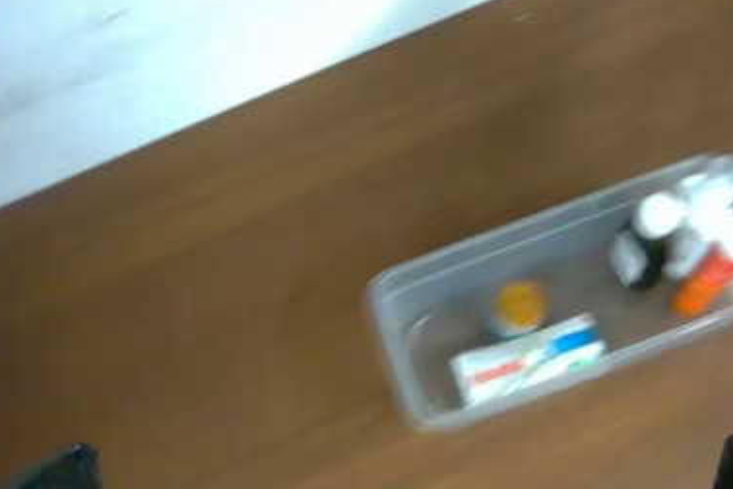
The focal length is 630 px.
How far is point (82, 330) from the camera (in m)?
0.635
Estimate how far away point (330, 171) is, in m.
0.681
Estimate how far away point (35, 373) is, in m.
0.621
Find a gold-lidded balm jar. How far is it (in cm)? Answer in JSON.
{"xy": [518, 319], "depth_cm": 53.3}
